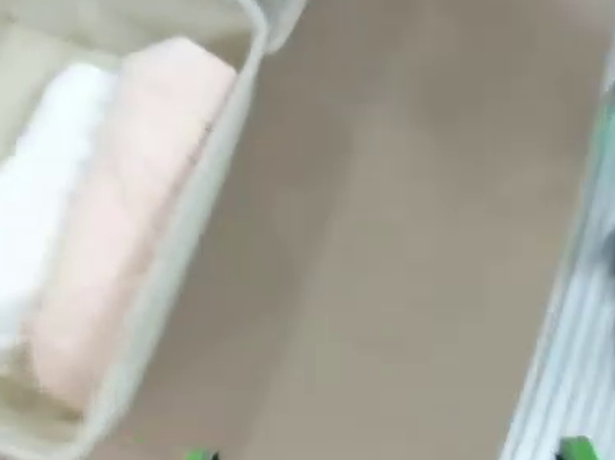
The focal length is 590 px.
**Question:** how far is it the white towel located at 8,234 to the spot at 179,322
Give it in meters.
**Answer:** 0.142 m

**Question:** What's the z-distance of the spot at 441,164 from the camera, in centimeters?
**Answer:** 49.3 cm

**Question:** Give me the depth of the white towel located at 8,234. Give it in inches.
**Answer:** 13.2 in

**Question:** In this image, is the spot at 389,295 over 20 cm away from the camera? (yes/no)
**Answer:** yes

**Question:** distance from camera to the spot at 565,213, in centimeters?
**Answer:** 52.0 cm

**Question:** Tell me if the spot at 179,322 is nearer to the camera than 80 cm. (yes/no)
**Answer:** yes

